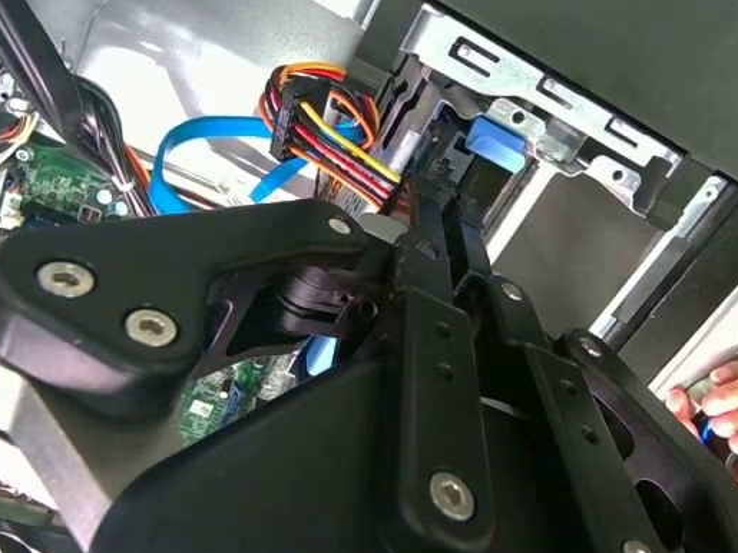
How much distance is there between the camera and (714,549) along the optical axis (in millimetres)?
84

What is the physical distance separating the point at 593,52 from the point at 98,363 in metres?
0.122

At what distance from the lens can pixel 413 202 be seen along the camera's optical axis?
5.87 inches

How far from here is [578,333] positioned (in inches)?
4.98

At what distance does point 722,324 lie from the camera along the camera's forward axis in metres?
0.392

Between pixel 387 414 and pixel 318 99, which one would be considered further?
pixel 318 99

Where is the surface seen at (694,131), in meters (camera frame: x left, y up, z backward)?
(-0.083, 0.037, -0.139)

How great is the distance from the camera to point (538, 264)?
0.260 m

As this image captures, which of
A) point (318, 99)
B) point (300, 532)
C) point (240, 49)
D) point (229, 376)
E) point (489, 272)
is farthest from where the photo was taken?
point (229, 376)

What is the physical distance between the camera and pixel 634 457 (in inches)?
4.13

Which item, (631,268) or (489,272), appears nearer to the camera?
(489,272)

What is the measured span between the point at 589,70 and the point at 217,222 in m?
0.094

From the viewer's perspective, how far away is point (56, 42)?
0.226 metres

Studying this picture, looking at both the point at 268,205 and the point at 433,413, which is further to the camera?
the point at 268,205

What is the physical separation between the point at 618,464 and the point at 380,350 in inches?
1.58

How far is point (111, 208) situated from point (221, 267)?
0.823 feet

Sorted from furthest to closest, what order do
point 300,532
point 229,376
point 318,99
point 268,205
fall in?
point 229,376 → point 318,99 → point 268,205 → point 300,532

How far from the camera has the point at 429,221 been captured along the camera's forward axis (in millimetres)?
140

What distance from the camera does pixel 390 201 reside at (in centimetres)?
16.0

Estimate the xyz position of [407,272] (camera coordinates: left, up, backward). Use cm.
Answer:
(-0.8, 0.1, -11.3)

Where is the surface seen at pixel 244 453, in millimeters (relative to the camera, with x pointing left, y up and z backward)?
(15, -21, -69)

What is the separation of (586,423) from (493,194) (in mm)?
92

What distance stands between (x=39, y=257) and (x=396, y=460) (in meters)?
0.052
